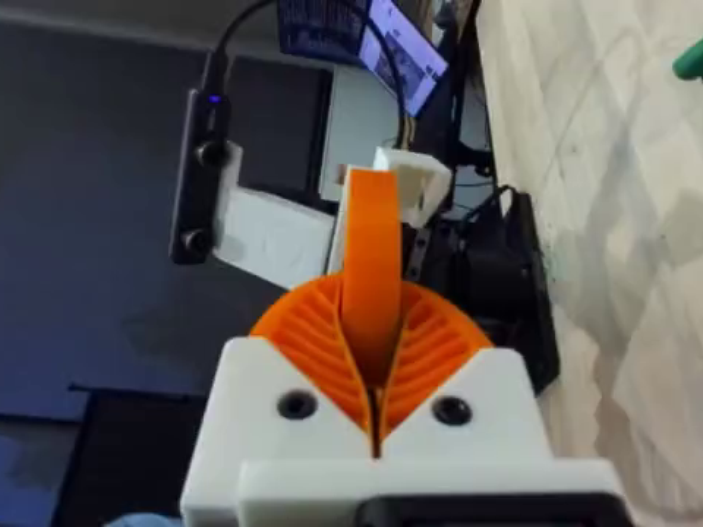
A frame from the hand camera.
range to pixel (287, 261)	0.37 m
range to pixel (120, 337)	2.22 m
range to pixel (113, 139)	2.61 m
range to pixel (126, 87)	2.75 m
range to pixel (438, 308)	0.15 m
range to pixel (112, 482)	1.58 m
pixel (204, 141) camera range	0.37 m
